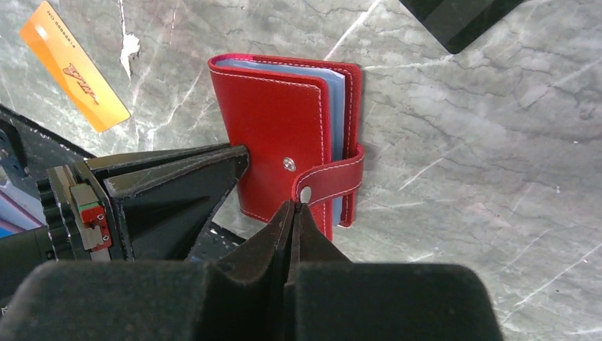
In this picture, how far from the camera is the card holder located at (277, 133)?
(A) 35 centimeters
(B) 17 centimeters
(B) 17 centimeters
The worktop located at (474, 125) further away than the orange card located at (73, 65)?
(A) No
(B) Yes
(A) No
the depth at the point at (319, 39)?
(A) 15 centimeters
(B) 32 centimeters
(A) 15 centimeters
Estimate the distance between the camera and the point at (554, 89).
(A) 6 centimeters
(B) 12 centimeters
(B) 12 centimeters
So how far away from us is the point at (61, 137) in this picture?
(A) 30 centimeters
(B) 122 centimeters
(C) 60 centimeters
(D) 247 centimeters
(A) 30 centimeters
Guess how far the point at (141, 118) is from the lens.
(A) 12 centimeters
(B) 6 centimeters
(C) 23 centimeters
(C) 23 centimeters
